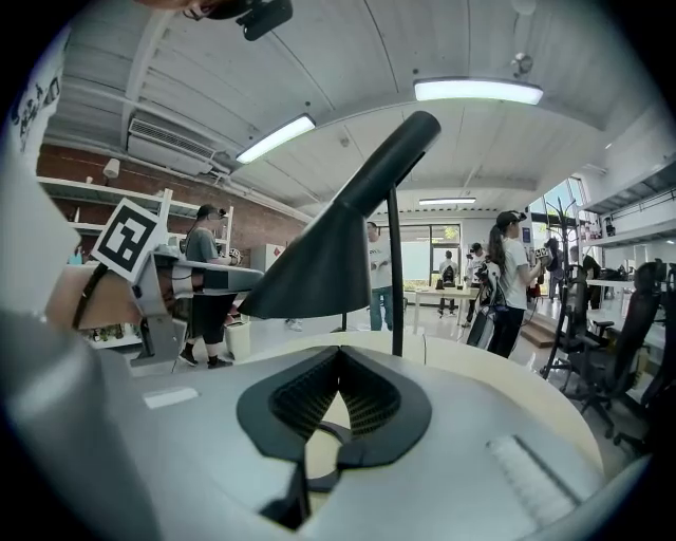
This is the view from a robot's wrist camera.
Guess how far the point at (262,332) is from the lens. around 2.10 meters
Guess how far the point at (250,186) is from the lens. around 2.81 meters
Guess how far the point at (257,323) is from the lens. around 2.35 meters
